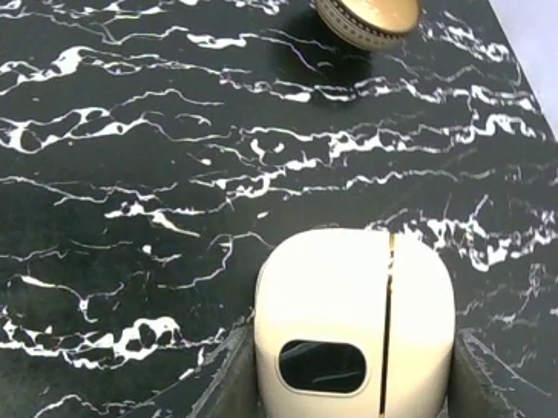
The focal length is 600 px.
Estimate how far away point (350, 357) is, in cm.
12.4
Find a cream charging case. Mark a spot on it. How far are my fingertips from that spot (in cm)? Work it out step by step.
Where the fingertips would meet: at (354, 342), depth: about 14.9 cm
Cream charging case: at (353, 325), depth: about 12.2 cm
Forward = object depth - fingertip depth = 12.2 - 14.9 = -2.7 cm
Right of the fingertips: about 0.0 cm
Down from the fingertips: about -0.7 cm
Distance = sqrt(forward^2 + right^2 + down^2) = sqrt((-2.7)^2 + 0.0^2 + (-0.7)^2) = 2.8 cm
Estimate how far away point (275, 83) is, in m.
0.531
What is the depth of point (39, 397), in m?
0.344
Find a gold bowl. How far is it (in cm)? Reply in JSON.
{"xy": [367, 0], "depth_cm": 57.8}
